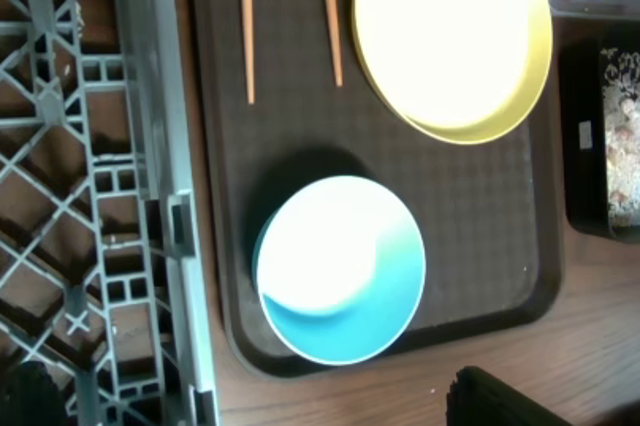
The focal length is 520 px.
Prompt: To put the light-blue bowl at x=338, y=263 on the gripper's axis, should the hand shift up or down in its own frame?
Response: Down.

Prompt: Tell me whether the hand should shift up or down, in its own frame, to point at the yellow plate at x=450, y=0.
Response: Up.

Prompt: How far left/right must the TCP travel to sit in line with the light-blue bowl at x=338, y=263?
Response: 6.2 cm right.

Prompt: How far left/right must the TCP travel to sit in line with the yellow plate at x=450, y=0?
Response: 15.7 cm right.

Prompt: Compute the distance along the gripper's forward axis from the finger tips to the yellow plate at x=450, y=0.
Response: 36.7 cm.

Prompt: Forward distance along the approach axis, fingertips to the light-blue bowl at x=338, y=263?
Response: 24.6 cm.

